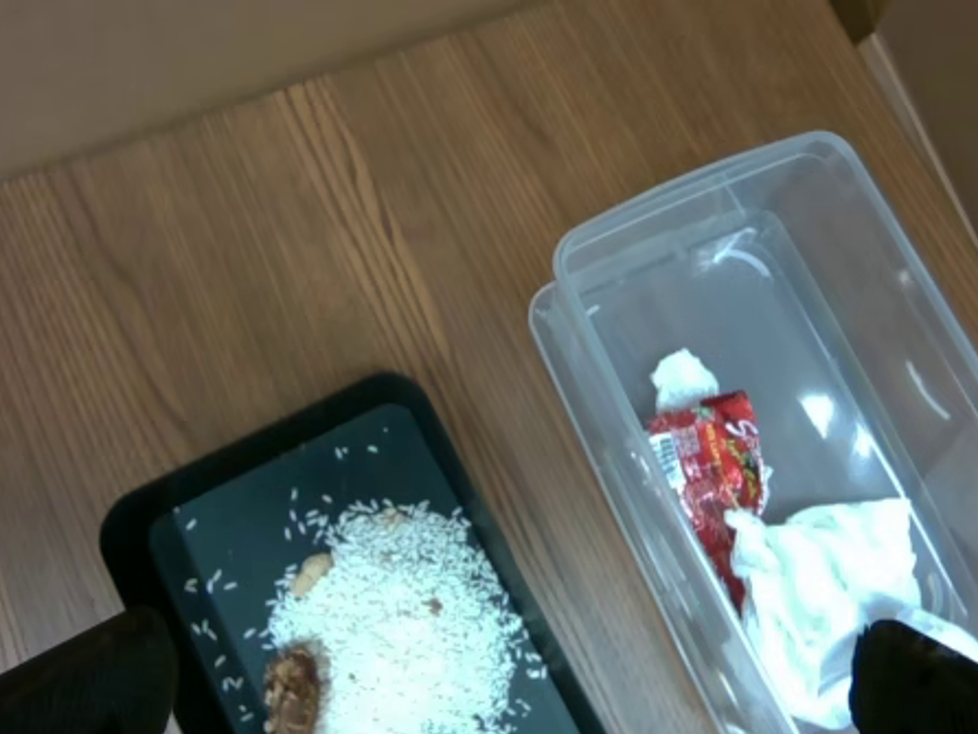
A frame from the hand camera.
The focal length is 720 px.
Sideways distance, fingertips to the black tray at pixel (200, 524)? In inches, please.
=> 7.1 inches to the left
By how much, and which way, is the red wrapper off to the side of the gripper? In inches, please.
=> 4.3 inches to the right
How far must I push the gripper forward so the fingertips line up with the red wrapper? In inches, please.
=> About 11.3 inches
what's the forward distance to the black tray from the fingertips along the approach axis
In inches, please.
=> About 10.1 inches
